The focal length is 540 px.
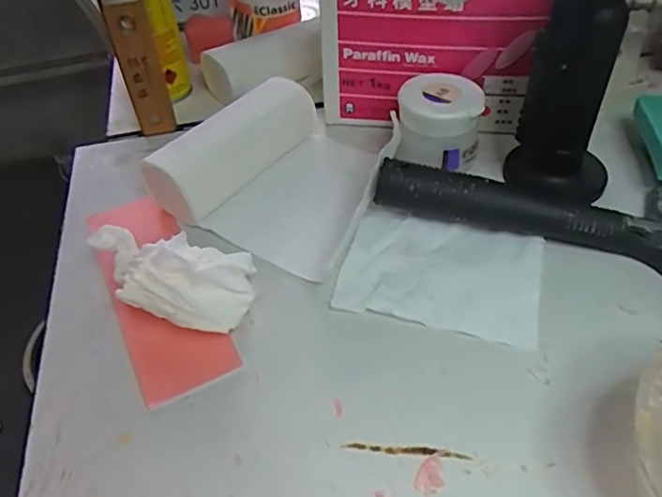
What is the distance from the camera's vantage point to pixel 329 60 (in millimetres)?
351

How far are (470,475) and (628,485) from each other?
2.40 inches

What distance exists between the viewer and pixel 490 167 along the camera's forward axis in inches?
13.80

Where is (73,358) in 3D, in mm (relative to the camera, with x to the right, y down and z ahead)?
(-125, 53, 264)

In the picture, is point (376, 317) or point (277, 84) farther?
point (277, 84)

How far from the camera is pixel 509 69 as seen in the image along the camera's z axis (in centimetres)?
33.6

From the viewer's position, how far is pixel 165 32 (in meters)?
0.367

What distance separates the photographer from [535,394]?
0.242 metres

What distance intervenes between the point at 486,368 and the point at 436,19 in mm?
202

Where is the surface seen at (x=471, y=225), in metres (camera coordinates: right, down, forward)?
(0.078, -0.013, 0.304)

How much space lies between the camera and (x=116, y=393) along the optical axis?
25.0 cm

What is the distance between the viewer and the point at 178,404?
0.246m

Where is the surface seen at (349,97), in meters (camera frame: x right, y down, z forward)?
(0.012, -0.102, 0.370)

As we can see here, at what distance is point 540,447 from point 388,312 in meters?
0.091

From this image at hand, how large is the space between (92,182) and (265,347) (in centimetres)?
18.3

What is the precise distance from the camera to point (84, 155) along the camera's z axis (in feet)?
1.226

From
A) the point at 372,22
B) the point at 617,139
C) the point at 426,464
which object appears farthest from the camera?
the point at 617,139

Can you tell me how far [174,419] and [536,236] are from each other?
0.208m

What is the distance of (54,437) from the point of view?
0.776 ft

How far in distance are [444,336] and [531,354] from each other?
40 mm

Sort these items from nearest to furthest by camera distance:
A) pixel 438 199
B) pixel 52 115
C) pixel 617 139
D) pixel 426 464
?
pixel 426 464 < pixel 438 199 < pixel 617 139 < pixel 52 115

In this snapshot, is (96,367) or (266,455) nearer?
(266,455)

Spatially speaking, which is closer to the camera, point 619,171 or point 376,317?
point 376,317
